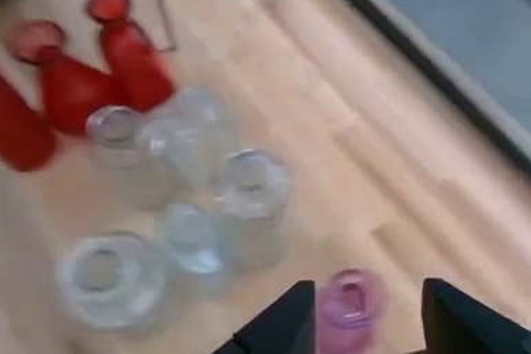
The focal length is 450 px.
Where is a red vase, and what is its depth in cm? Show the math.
Location: (133, 59)
Opposite edges: (107, 59), (149, 38)
Apparent size = sqrt((149 - 107)**2 + (59 - 38)**2) = 47 px
True size ~ 4.0 cm
Depth = focal length * true size / apparent size = 450 * 4.0 / 47 = 38.3 cm
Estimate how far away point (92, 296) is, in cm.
29.1
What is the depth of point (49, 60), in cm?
35.6
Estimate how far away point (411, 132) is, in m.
0.523
